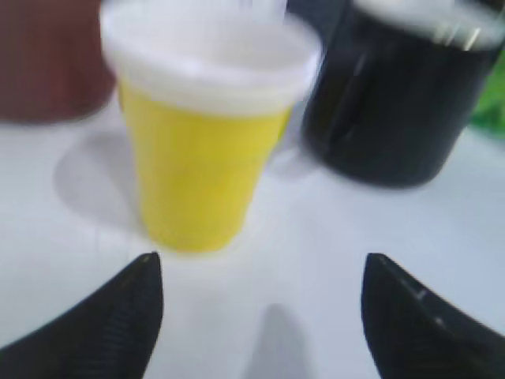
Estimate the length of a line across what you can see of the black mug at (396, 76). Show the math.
Real size ≈ 8.3 cm
Edges: (330, 44), (471, 112)
Apparent size = sqrt((471 - 330)^2 + (112 - 44)^2) = 157 px
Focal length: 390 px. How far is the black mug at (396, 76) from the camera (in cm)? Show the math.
Distance = focal length * real size / apparent size = 390 * 8.3 / 157 = 20.6 cm
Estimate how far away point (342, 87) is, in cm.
18.5
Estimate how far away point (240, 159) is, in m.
0.135
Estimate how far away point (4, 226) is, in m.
0.163
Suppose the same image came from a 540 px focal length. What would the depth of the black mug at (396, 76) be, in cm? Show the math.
Distance = focal length * real size / apparent size = 540 * 8.3 / 157 = 28.5 cm
